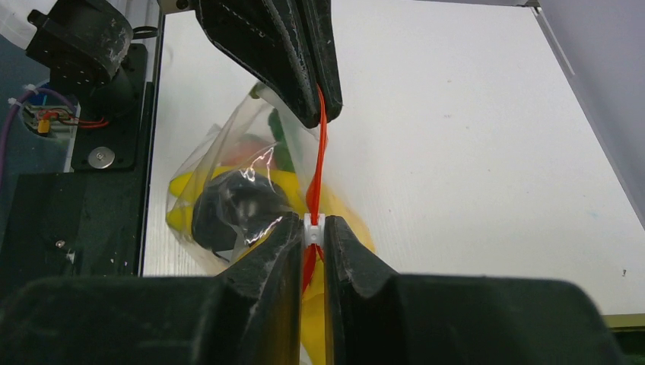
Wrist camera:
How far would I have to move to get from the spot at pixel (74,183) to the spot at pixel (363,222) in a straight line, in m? About 0.353 meters.
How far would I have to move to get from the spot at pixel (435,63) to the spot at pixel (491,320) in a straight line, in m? About 0.603 meters.
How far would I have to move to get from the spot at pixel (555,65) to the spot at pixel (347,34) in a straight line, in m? About 0.403 meters.
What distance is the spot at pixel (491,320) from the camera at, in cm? About 3.1 centimeters.
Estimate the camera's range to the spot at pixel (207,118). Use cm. About 45.1 centimeters.
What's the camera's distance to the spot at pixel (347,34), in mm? About 559 millimeters.
